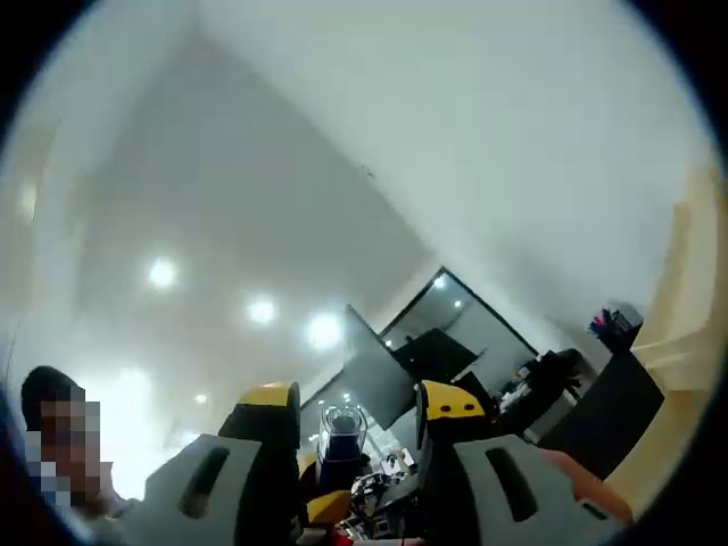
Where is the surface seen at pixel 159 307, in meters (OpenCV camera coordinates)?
(-1.557, 0.277, 1.378)

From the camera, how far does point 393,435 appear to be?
7.796ft

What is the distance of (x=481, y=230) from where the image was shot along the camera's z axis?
2.870 ft

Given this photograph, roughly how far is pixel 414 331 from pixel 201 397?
2.705 meters

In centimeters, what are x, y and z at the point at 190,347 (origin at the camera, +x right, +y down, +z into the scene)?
(-154.3, 68.6, 171.7)

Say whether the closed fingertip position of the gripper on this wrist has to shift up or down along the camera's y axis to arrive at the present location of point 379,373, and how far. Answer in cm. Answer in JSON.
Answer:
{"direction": "down", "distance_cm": 28.4}

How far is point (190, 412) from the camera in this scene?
84.27 inches

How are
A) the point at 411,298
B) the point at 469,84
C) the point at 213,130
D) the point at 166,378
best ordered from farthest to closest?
the point at 411,298, the point at 166,378, the point at 213,130, the point at 469,84

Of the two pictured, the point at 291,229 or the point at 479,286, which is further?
the point at 479,286

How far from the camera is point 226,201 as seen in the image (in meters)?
1.280

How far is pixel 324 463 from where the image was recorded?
122 millimetres

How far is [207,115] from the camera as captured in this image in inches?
34.97

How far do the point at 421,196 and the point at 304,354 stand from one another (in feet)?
7.019

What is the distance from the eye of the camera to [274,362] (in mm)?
2383

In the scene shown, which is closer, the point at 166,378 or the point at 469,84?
the point at 469,84

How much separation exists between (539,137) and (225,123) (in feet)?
4.524

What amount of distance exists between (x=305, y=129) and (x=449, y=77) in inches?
47.04

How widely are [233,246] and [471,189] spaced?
1.464 m

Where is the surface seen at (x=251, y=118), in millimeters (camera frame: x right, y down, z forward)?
(-600, -846, 1039)

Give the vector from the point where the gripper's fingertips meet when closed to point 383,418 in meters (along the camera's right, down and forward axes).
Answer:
(0.088, 0.568, 0.764)

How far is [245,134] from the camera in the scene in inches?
42.58

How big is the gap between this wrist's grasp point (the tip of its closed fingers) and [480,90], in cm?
41.5

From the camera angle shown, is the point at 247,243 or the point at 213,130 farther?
the point at 247,243

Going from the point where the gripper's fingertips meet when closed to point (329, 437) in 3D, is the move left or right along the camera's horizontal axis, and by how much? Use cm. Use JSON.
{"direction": "left", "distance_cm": 3.0}

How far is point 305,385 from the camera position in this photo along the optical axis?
2.949 metres

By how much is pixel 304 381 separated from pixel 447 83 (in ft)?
10.677

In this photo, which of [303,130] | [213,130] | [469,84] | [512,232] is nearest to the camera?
[469,84]
